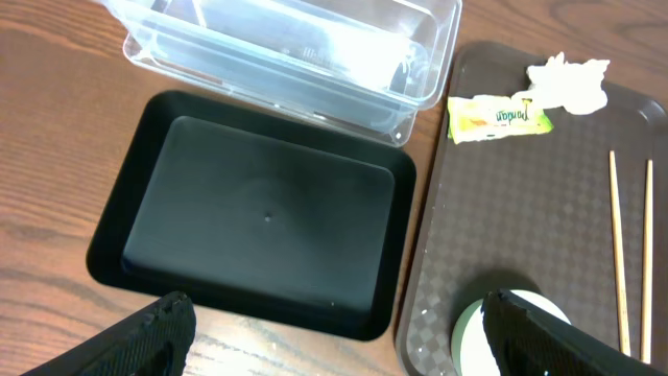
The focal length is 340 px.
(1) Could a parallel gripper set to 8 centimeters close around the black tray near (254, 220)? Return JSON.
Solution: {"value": false}
